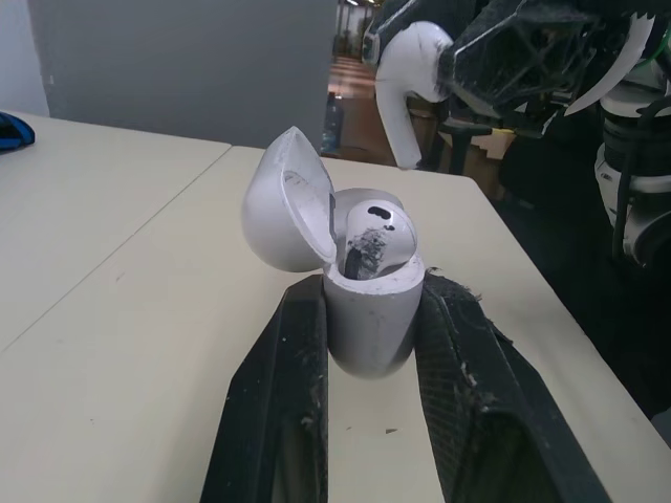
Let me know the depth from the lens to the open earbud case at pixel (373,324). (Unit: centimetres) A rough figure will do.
Maybe 8 cm.
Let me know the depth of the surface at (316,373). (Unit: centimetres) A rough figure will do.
Maybe 6 cm.
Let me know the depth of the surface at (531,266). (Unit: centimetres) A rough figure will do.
Maybe 43 cm.
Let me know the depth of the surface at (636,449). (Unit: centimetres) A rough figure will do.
Maybe 23 cm.
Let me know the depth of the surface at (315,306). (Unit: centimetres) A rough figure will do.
Maybe 7 cm.
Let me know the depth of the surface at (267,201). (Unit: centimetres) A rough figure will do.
Maybe 8 cm.
